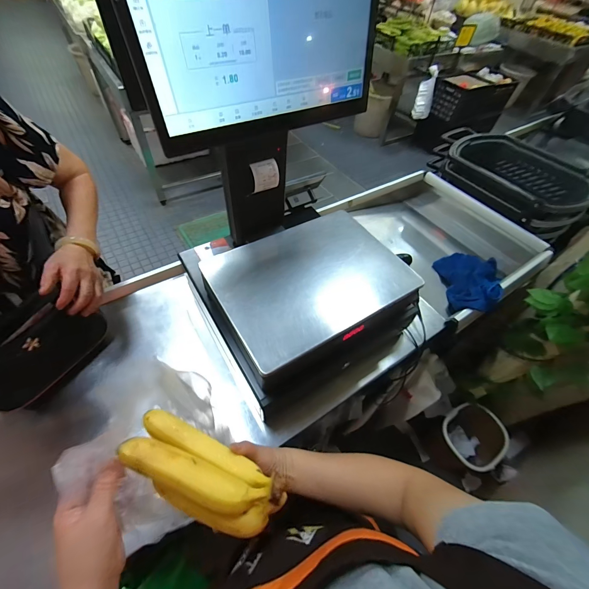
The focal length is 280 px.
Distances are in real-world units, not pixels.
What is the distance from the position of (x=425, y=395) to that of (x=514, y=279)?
0.456 meters

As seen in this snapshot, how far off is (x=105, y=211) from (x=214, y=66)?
2.402 m

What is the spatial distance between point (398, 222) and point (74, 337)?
1277 mm

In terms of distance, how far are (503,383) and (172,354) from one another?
1103mm

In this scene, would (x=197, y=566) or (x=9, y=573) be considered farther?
(x=197, y=566)

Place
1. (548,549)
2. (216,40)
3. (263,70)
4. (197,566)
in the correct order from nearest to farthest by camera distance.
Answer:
(548,549), (216,40), (263,70), (197,566)

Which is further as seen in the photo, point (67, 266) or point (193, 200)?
point (193, 200)

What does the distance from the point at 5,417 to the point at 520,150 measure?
178.1 centimetres

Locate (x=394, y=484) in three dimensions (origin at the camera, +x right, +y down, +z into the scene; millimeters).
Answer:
(133, 254, 379)

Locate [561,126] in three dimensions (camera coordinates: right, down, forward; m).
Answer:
(1.378, -0.869, 1.461)

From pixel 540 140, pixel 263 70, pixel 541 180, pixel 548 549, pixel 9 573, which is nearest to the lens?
pixel 548 549

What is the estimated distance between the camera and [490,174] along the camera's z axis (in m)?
1.006

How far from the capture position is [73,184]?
1.992 feet

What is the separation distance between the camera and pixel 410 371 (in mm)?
867

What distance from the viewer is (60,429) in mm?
551

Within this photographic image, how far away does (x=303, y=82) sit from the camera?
0.441 metres

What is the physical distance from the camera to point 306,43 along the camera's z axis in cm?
41.0

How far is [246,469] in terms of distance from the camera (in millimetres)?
358

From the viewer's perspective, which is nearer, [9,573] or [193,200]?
[9,573]

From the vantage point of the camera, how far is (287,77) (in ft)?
1.391

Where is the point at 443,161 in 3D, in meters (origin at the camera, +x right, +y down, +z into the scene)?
(0.617, -0.548, 1.168)

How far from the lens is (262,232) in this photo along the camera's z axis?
0.690 meters

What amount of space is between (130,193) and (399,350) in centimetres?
255.0
